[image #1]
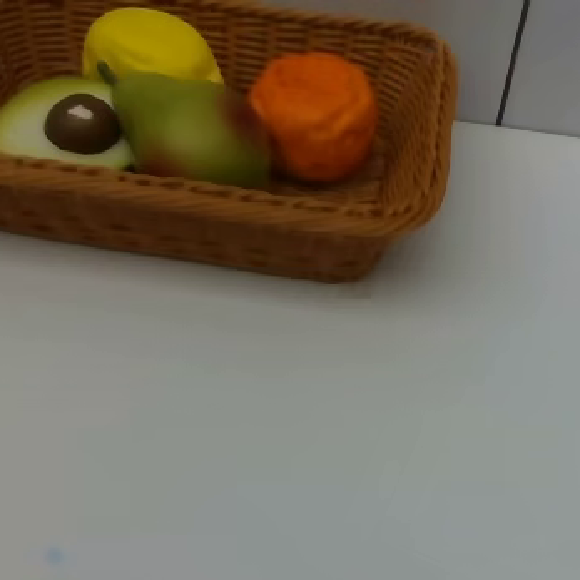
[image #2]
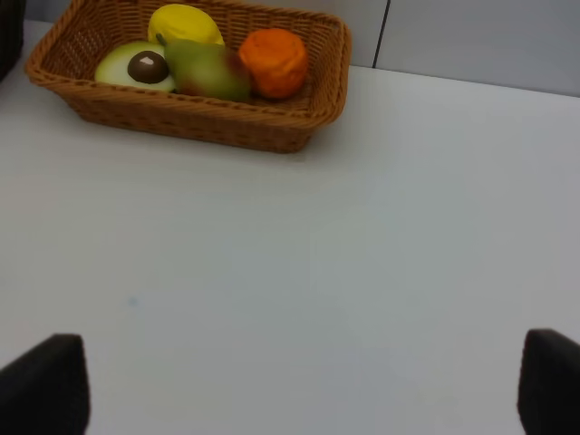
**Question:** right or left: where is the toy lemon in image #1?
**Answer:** left

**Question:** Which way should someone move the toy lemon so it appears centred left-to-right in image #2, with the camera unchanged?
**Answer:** right

